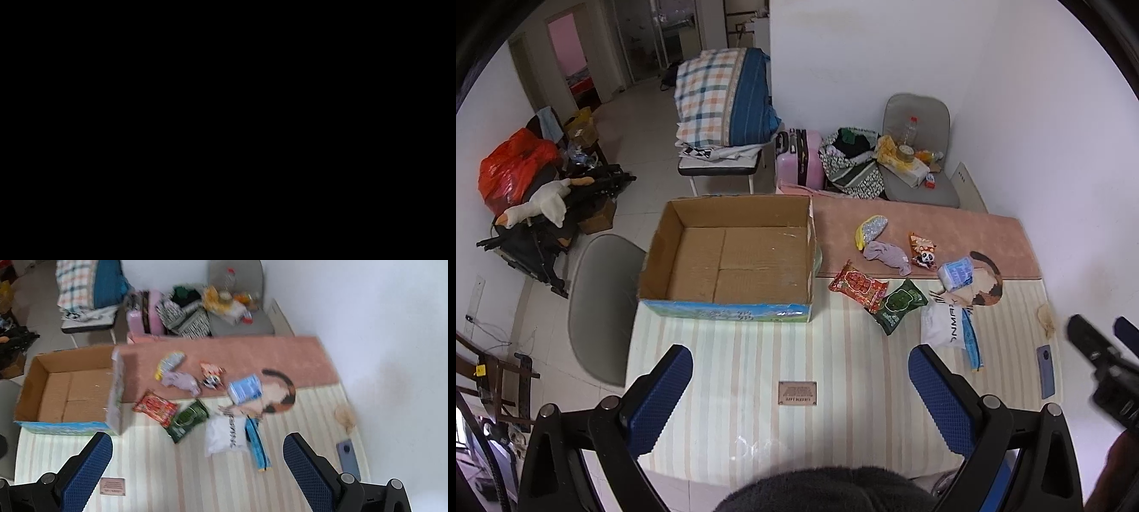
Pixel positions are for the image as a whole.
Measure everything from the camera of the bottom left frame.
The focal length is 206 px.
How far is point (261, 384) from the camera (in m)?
0.609
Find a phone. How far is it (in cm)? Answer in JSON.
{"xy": [349, 460], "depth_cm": 45.0}
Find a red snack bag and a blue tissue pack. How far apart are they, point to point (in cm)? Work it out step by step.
Red snack bag: pixel (155, 409), depth ≈ 54.5 cm
Blue tissue pack: pixel (246, 389), depth ≈ 55.8 cm
Gap across the image ≈ 25.6 cm
Depth gap = 55.8 − 54.5 = 1.3 cm
Distance = √(gap across the image² + depth gap²) = √(25.6² + 1.3²) = 25.6 cm
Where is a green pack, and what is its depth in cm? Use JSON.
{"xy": [188, 420], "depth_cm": 51.3}
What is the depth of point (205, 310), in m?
1.233
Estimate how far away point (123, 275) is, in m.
1.173
